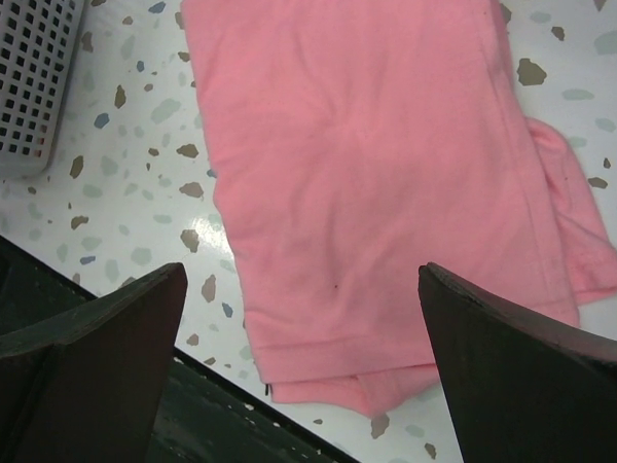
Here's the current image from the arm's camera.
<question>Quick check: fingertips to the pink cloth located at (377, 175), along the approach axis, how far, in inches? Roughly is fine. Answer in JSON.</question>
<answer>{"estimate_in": 4}</answer>
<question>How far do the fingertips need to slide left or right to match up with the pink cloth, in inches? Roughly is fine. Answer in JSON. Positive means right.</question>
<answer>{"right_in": 2}</answer>
